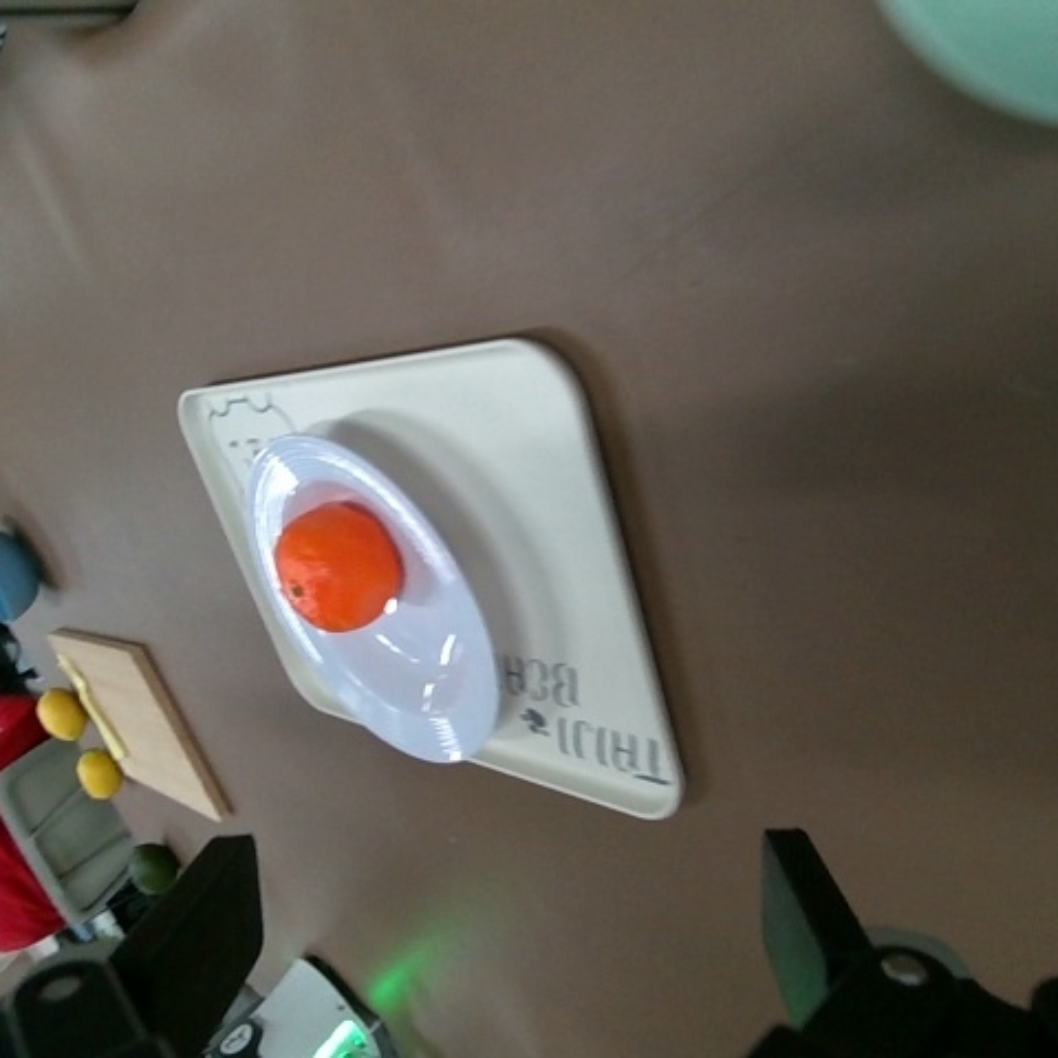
- If I add a logo on one half, which half keeps it off the orange seen at 338,565, right or left?
- right
- If I pad the canvas so the orange seen at 338,565 ends up centred, which side needs the extra padding, left or right?
- left
